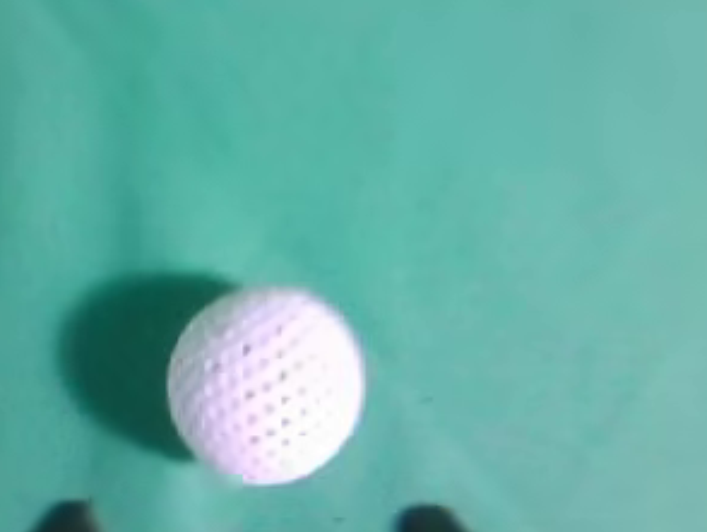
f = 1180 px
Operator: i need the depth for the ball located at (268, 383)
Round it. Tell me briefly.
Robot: 25 cm, roughly.
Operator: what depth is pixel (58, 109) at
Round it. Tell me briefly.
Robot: 28 cm, roughly.
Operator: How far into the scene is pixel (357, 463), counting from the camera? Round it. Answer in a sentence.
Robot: That's 29 cm.
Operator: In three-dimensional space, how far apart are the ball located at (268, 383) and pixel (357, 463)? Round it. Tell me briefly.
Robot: About 5 cm.
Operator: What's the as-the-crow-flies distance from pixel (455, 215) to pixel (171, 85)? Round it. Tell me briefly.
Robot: Straight line: 8 cm.
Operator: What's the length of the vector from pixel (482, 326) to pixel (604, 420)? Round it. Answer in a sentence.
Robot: It's about 4 cm.
